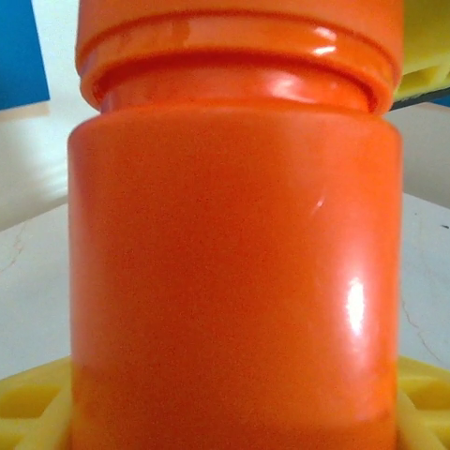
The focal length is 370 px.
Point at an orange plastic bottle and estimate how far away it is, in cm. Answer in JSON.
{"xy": [235, 169], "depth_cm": 4.8}
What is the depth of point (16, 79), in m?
0.39
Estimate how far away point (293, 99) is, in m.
0.05
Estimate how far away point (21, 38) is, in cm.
38.0
